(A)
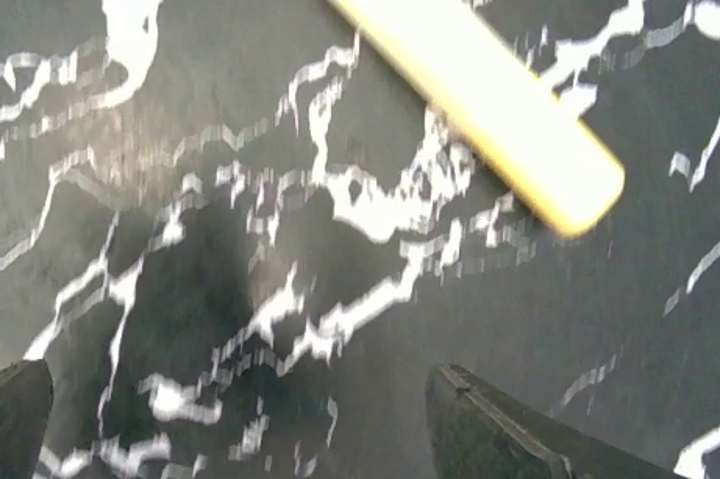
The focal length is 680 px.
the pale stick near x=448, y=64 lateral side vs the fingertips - Right
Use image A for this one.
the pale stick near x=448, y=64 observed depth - 179 mm
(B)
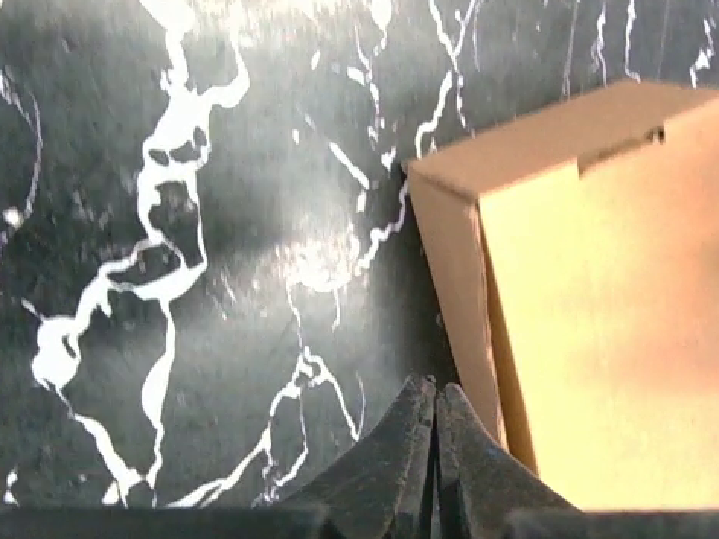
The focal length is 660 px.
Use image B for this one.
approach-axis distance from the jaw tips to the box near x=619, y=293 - 48 mm
